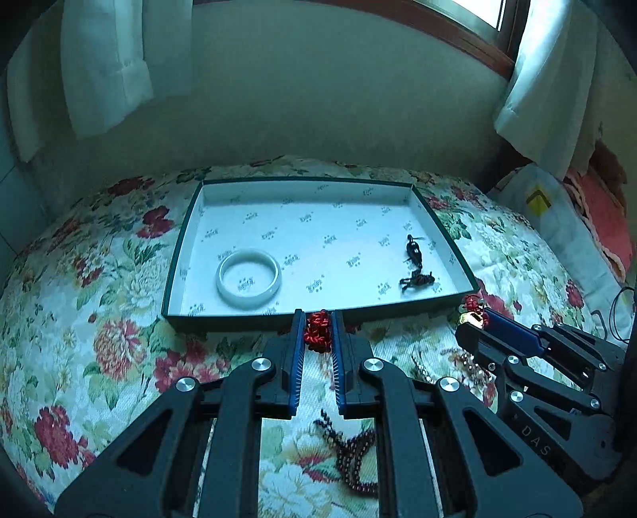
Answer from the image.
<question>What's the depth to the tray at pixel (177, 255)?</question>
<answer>226 mm.</answer>
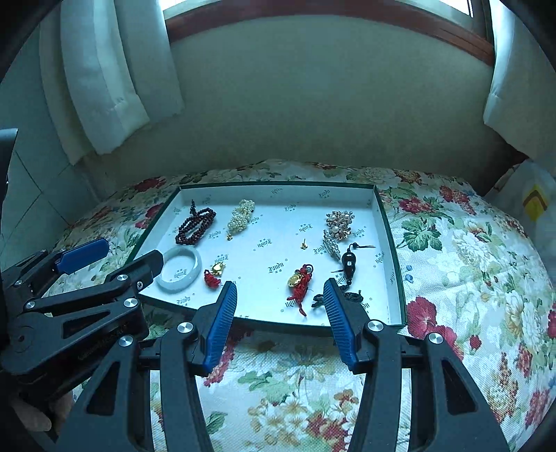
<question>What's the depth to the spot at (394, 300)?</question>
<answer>187 mm.</answer>
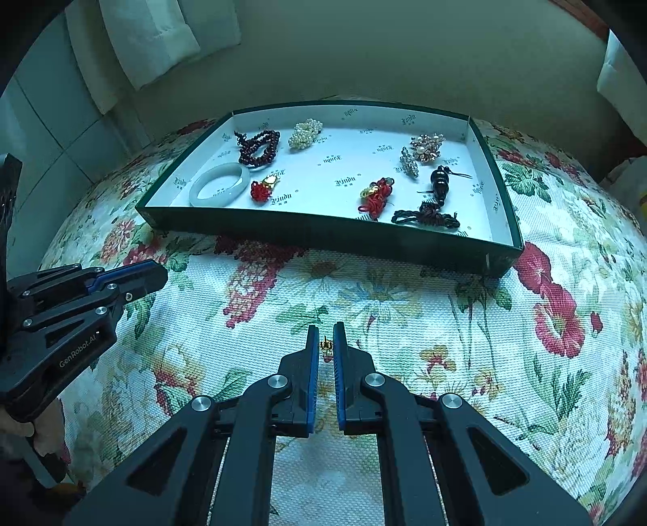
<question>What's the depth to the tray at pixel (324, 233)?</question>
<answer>158 mm.</answer>
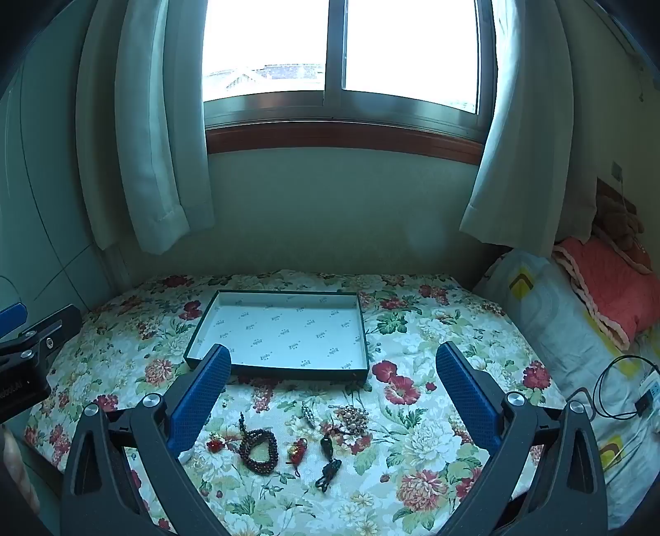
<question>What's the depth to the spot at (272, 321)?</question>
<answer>528 mm.</answer>
